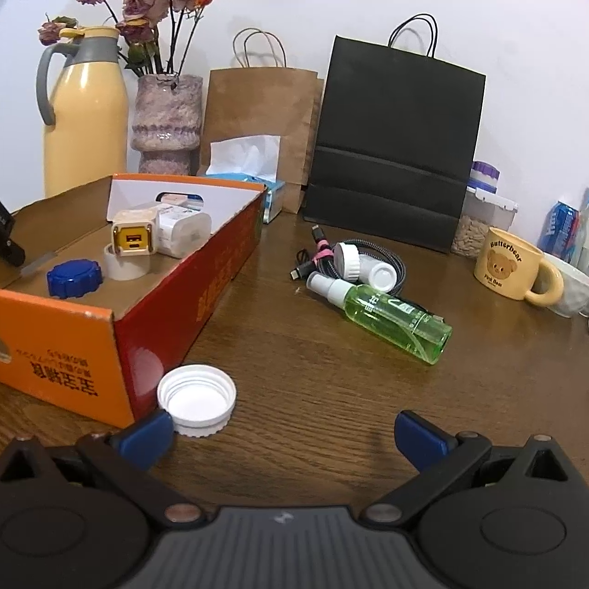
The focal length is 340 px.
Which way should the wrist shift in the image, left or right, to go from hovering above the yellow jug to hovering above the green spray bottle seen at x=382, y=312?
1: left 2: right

2

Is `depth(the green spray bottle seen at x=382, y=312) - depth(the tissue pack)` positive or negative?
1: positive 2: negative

2

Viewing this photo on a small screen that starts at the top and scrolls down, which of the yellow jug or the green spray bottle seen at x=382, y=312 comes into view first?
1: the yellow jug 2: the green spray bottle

1

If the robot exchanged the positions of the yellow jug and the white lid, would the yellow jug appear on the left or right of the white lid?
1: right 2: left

1

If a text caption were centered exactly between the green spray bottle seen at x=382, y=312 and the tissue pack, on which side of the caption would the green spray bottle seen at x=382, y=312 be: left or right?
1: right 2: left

1

